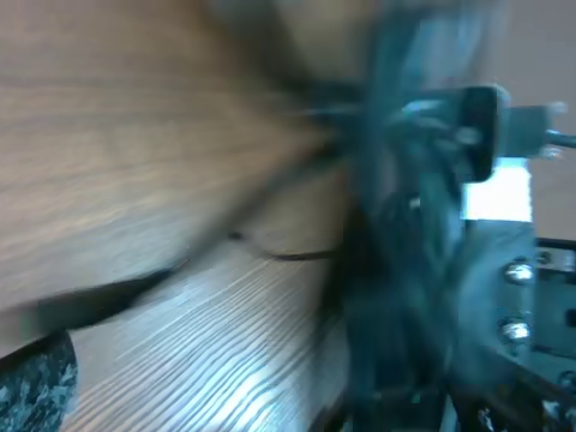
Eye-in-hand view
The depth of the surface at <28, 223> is 32.0 cm.
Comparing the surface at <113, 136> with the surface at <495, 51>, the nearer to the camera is the surface at <113, 136>.
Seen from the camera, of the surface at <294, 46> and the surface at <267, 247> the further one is the surface at <294, 46>.
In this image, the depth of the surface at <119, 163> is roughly 41.2 cm.
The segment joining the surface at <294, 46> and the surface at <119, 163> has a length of 58.8 cm.
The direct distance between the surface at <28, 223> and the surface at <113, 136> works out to 14.0 cm.
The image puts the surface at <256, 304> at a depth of 49.2 cm.
